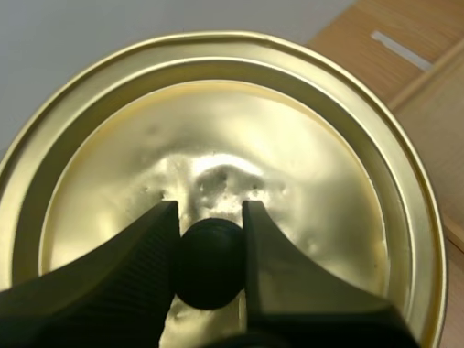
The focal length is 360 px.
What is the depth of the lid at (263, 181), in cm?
13.5
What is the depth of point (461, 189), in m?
0.33
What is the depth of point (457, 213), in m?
0.32
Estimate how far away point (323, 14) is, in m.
0.45
